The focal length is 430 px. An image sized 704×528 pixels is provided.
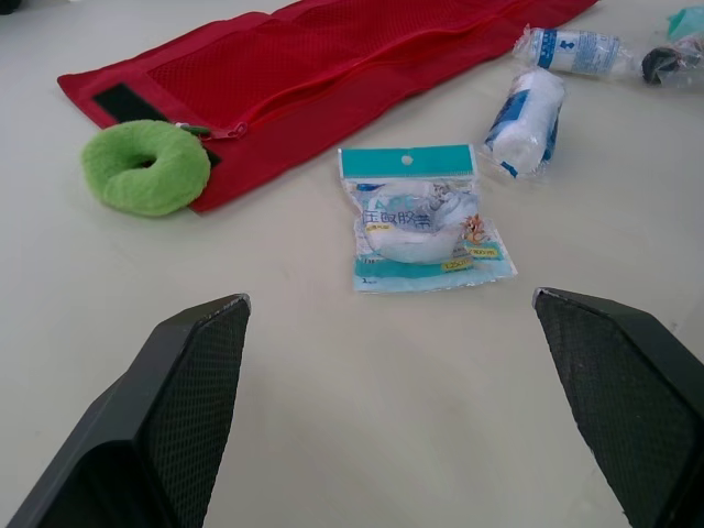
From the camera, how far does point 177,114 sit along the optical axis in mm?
267

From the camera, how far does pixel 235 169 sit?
0.784 feet

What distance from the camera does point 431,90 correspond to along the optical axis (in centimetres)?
31.5

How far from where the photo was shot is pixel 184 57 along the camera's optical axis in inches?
12.54

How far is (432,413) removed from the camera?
0.506 feet

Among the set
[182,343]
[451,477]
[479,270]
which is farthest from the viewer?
[479,270]

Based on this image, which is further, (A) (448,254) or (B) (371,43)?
(B) (371,43)

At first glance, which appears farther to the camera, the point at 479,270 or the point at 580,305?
the point at 479,270

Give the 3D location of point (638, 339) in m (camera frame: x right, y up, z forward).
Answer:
(0.046, -0.012, 0.069)

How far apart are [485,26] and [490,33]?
0.039ft

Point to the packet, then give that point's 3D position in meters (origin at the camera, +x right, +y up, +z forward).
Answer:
[422,222], at (0.035, 0.021, 0.218)

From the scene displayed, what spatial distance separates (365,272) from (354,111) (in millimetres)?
135

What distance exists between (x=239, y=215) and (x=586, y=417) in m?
0.182

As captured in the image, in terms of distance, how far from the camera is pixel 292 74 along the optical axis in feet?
1.005

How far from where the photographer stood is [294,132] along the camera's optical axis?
0.869ft

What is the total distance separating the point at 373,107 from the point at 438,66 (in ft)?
0.263

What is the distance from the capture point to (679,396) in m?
0.058

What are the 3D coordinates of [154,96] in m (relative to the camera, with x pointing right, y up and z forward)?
(-0.131, 0.111, 0.282)
